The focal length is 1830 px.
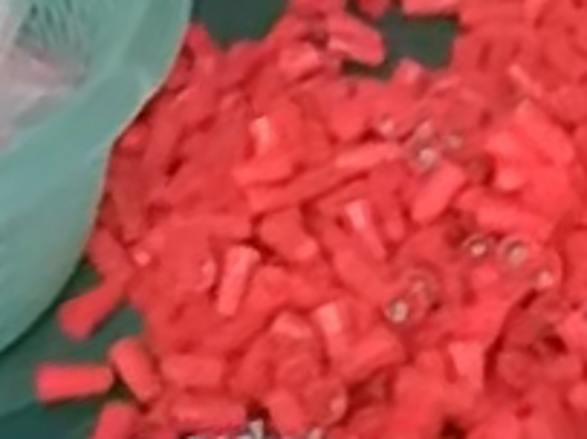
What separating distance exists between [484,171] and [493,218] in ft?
0.064

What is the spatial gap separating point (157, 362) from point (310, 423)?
0.233 ft

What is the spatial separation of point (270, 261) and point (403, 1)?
7.68 inches

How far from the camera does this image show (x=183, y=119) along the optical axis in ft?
2.070

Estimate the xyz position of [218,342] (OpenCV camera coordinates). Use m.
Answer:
(-0.023, 0.037, 0.555)

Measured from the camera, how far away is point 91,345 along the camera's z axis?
574 millimetres

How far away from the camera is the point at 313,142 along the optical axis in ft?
2.030

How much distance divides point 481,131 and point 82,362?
0.154 metres

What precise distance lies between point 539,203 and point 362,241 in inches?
2.17

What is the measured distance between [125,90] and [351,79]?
170 millimetres

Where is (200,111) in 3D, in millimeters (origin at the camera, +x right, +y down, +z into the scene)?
(-32, -37, 632)

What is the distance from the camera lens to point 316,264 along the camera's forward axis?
559mm

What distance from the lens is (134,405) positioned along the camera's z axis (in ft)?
1.792

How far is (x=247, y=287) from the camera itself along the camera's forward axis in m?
0.558

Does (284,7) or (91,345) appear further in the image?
(284,7)

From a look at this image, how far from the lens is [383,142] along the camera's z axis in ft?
2.033

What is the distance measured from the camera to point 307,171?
1.995 ft

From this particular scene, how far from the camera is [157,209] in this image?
0.604 meters

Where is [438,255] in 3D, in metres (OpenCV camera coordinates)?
(0.044, 0.011, 0.580)
